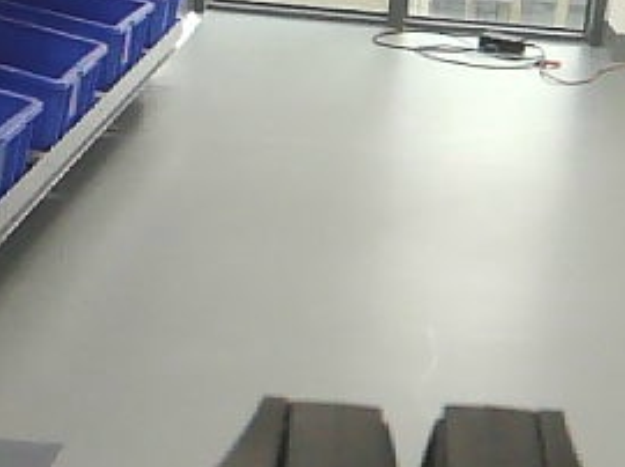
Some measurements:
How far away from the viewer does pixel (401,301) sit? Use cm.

222

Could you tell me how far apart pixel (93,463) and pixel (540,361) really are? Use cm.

79

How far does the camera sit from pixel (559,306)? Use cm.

222

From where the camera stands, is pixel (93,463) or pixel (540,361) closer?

pixel (93,463)

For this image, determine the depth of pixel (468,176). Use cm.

283

